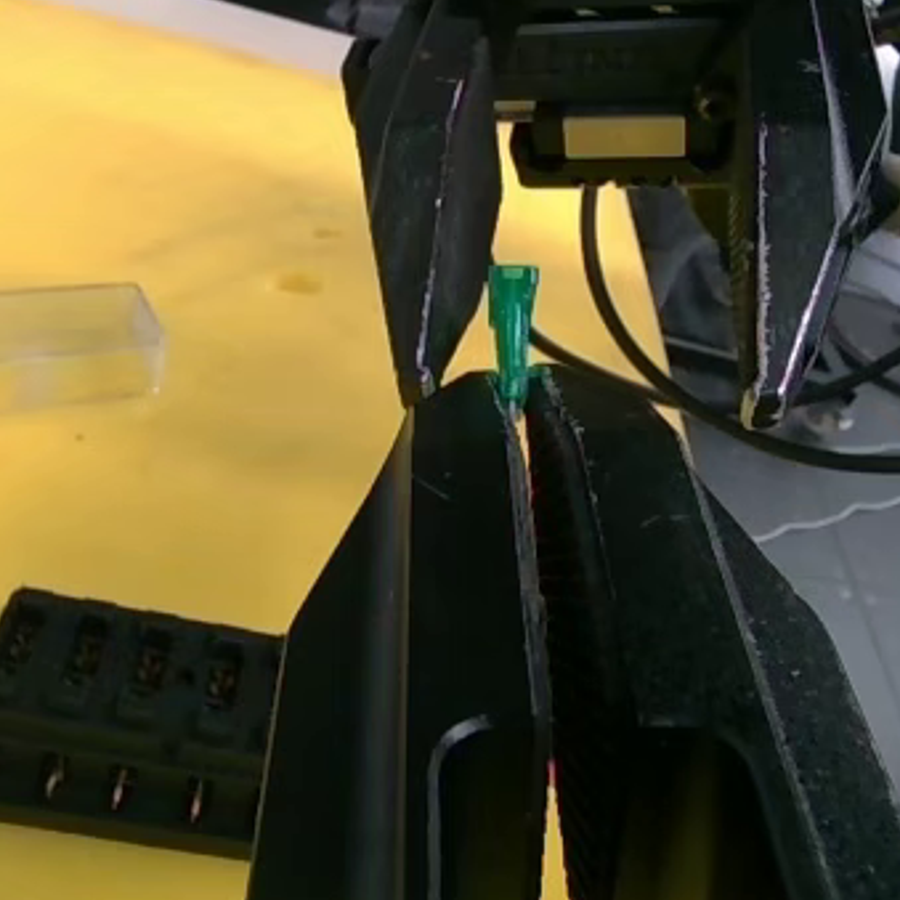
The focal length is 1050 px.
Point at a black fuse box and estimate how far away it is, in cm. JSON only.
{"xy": [104, 720], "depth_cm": 22.3}
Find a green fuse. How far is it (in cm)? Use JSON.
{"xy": [511, 282], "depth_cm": 10.3}
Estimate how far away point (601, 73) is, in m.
0.161
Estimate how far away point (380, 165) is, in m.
0.132
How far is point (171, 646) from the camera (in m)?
0.241
